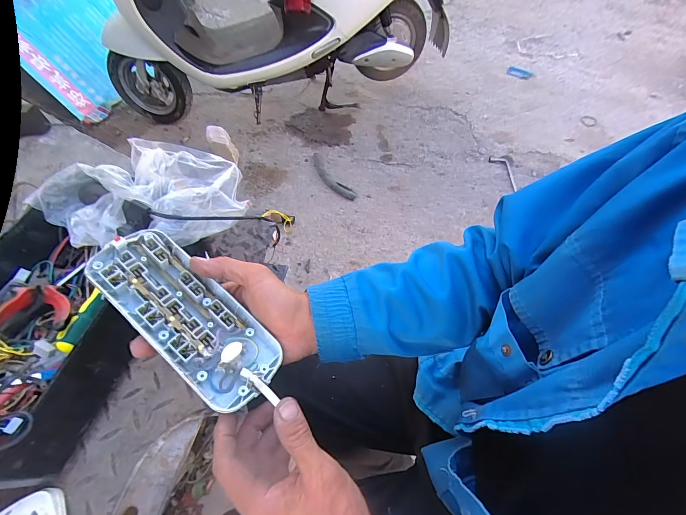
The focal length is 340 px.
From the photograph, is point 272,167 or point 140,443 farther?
point 272,167

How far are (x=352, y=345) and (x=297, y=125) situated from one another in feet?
5.54

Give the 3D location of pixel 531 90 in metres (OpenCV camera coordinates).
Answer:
(1.148, -1.019, 2.052)

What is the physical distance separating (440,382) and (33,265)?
0.60m

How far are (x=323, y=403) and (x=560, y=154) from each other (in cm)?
175.9

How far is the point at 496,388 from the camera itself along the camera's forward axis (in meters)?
0.33

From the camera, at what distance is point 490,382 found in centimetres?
33.7

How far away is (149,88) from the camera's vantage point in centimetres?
181.5

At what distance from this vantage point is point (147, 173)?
43.0 cm

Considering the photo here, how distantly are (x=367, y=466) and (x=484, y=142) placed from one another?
1562 mm

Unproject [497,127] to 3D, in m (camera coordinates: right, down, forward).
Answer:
(0.814, -0.683, 1.769)

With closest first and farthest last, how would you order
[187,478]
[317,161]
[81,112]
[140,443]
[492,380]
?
[492,380] → [140,443] → [187,478] → [317,161] → [81,112]

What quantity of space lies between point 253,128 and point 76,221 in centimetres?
153.6

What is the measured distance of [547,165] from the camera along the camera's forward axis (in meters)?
1.62

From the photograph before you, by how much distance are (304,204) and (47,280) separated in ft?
3.53

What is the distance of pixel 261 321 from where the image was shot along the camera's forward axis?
0.32m

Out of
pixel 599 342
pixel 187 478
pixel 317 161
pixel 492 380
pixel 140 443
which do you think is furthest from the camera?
pixel 317 161

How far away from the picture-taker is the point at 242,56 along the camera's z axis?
1805 millimetres

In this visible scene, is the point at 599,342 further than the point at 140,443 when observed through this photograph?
No

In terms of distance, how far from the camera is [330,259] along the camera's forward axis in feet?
4.28

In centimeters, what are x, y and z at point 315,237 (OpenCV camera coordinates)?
(-11.4, -8.0, 136.7)

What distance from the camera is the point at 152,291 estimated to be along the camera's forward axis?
1.001 ft

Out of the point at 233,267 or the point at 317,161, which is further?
the point at 317,161
